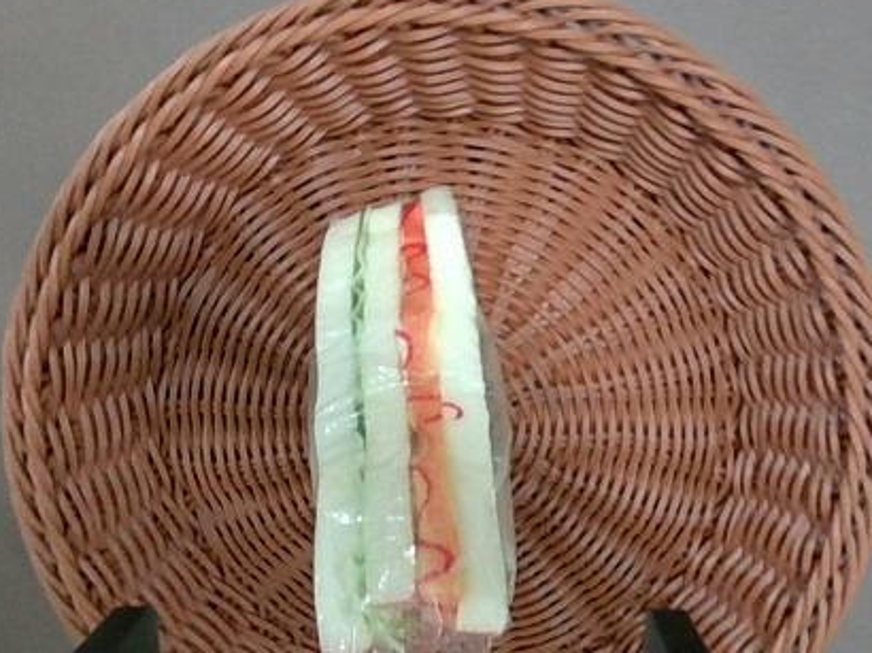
The axial distance from the jaws to the basket @ (x=166, y=347) is 6.1 in.
The sandwich @ (x=411, y=454) lies roughly 2.4 in from the fingertips.
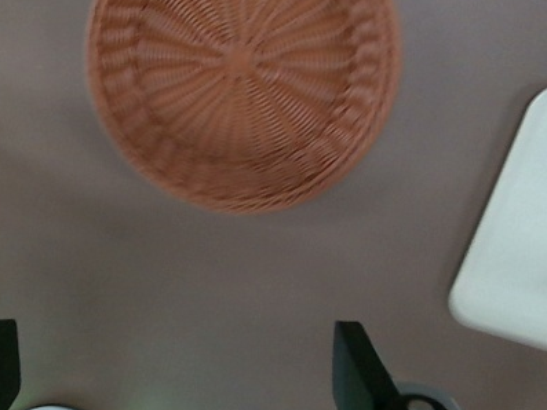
The axial distance from the jaws to the basket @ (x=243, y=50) is 15.5 in.
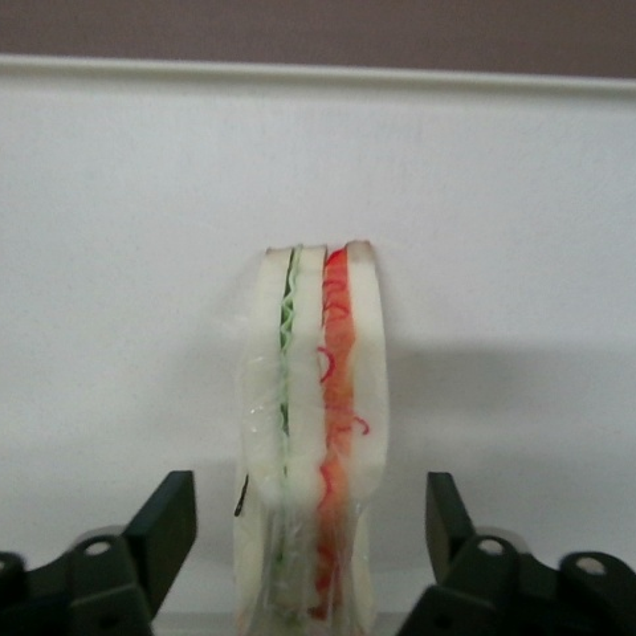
The axial distance from the jaws to the tray @ (x=84, y=265) is 2.8 in.
